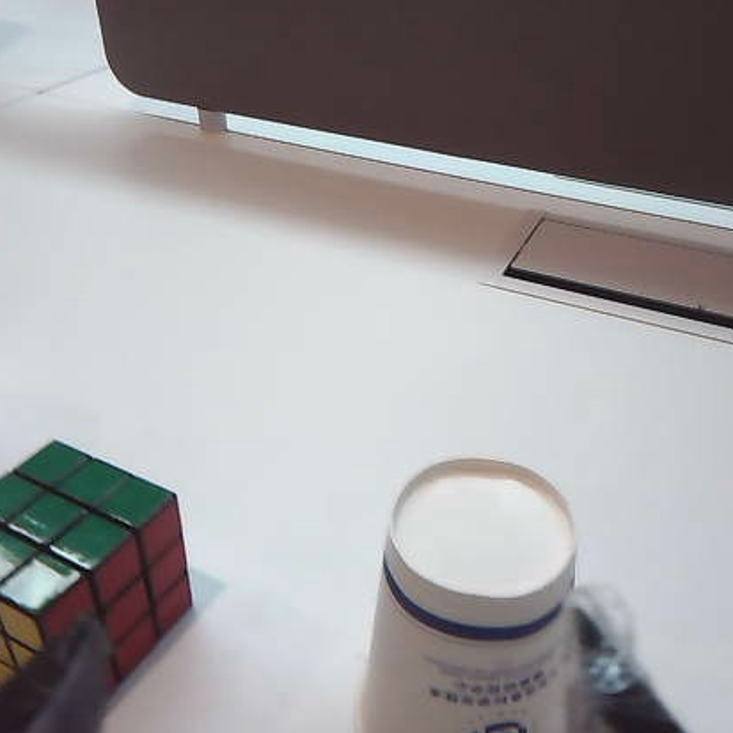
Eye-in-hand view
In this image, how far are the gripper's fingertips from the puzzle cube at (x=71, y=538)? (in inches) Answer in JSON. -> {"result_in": 7.4}
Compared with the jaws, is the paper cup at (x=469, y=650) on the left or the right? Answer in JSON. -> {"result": "right"}
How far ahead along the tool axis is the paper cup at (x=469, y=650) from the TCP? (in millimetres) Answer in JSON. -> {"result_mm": 73}
